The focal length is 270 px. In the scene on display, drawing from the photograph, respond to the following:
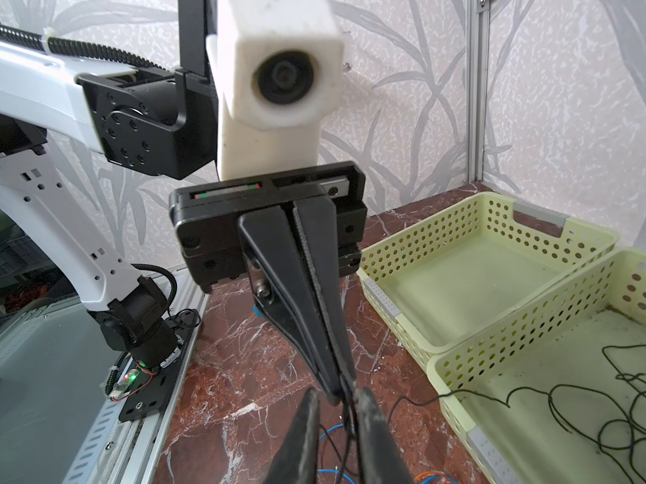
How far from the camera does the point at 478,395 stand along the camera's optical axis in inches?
11.84

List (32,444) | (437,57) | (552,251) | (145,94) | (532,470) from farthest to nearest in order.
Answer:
1. (437,57)
2. (32,444)
3. (552,251)
4. (532,470)
5. (145,94)

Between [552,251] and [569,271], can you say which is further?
[552,251]

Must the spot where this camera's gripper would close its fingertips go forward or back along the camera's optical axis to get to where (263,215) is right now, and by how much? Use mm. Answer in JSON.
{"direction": "forward", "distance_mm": 26}

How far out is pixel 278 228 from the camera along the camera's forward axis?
0.119 m

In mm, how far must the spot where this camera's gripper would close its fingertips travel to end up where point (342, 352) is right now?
14

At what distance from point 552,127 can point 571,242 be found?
0.243m

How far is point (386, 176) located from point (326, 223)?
646 mm

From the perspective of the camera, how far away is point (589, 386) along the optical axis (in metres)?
0.275

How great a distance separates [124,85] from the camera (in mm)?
201

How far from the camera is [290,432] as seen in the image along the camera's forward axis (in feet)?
0.241

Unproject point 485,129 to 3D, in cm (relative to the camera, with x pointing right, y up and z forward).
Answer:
(40.6, 26.3, 66.0)

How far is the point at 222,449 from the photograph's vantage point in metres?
0.342

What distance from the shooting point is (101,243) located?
1.262ft

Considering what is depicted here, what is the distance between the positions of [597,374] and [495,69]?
0.574 meters

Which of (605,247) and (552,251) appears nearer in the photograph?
(605,247)

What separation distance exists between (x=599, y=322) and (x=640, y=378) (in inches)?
2.70

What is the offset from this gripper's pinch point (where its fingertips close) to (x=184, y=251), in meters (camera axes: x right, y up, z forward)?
(-0.066, 0.047, 0.029)

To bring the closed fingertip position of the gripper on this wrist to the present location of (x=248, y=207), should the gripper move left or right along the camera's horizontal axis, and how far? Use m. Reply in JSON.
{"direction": "left", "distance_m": 0.038}

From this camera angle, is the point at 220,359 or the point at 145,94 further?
the point at 220,359

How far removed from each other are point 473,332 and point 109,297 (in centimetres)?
46.5

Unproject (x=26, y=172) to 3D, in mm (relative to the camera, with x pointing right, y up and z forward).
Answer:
(-326, 72, 316)

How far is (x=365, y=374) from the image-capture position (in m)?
0.363

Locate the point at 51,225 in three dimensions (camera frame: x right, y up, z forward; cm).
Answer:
(-32.0, 1.8, 33.8)

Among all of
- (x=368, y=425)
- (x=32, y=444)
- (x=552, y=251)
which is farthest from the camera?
(x=32, y=444)

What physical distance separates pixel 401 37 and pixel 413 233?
421 mm

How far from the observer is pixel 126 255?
0.750 meters
